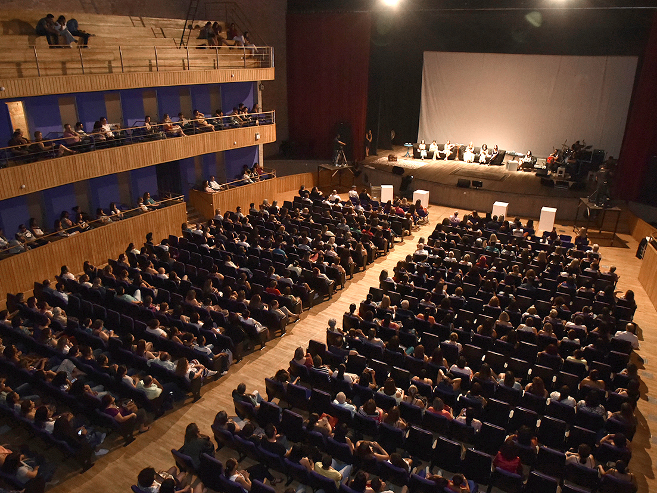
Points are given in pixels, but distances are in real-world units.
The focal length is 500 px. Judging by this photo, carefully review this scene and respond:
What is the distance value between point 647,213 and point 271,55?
14.9 meters

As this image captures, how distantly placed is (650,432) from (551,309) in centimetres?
251

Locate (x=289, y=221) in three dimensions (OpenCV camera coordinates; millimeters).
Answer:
(-1171, -743, 14853)

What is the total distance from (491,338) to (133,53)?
13.5 meters

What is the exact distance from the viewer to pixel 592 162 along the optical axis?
2022 centimetres

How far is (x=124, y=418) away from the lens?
7.06 meters

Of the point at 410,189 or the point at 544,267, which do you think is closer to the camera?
the point at 544,267

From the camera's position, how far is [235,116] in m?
18.0

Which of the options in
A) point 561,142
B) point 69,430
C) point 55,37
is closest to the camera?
point 69,430

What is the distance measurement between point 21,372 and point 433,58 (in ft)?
70.2

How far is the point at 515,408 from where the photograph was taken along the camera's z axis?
7032mm

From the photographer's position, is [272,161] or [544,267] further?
[272,161]

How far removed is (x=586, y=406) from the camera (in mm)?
7114

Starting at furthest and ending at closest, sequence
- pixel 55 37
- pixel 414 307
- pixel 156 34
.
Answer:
1. pixel 156 34
2. pixel 55 37
3. pixel 414 307

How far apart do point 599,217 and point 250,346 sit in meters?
13.1

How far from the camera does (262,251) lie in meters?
12.4

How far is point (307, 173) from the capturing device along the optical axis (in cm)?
2158

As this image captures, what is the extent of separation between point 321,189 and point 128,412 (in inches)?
610

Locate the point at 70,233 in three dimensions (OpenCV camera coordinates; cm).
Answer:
(-678, -34, 1302)

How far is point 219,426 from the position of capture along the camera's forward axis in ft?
22.2

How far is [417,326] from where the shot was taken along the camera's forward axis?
927 centimetres

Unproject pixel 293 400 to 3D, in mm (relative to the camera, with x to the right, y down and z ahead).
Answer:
(-531, 2360, 7658)
